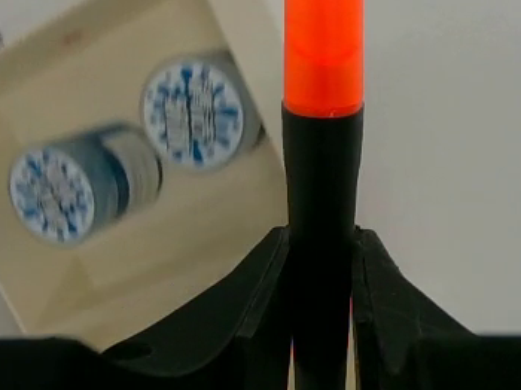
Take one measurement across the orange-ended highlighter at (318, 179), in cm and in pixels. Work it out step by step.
Actual span ≈ 1.4 cm
Opposite edges: (288, 179), (356, 179)
Span in pixels = 356 − 288 = 68 px
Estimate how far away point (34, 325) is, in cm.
38.6
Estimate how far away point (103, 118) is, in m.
0.403
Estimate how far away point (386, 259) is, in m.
0.117
